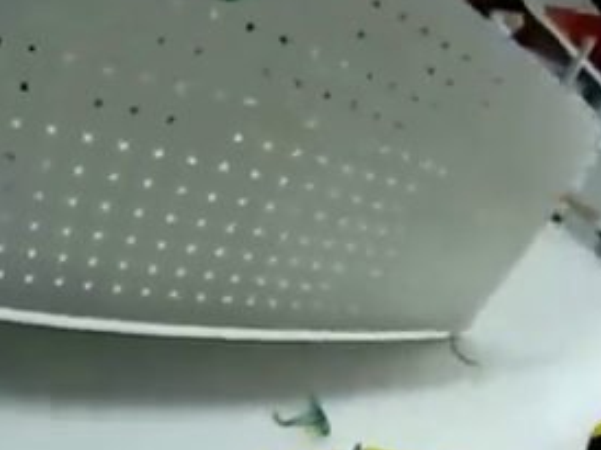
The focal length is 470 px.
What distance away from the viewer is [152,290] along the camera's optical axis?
38.7 centimetres

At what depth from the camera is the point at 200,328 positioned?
1.436 feet

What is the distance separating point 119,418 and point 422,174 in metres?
0.339

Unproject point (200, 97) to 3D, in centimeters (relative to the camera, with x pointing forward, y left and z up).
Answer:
(30.3, 6.8, 8.6)

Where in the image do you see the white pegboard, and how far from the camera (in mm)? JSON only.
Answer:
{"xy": [222, 117], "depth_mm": 318}

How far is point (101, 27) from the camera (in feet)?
0.813

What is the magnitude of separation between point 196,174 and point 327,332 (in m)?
0.266

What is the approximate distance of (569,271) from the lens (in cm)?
130.0

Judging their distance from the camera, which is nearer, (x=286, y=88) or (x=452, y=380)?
(x=286, y=88)

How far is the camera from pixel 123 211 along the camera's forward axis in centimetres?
33.2

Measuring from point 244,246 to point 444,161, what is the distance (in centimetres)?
20.2

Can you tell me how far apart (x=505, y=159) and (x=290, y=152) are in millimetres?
247

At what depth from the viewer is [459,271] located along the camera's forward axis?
0.550 m

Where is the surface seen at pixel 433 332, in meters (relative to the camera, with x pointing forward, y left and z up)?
(0.622, -0.185, -0.151)

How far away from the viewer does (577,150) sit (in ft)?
1.655

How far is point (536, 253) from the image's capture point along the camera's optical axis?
1275 millimetres

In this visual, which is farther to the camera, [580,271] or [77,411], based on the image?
[580,271]

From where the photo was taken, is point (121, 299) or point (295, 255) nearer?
point (121, 299)
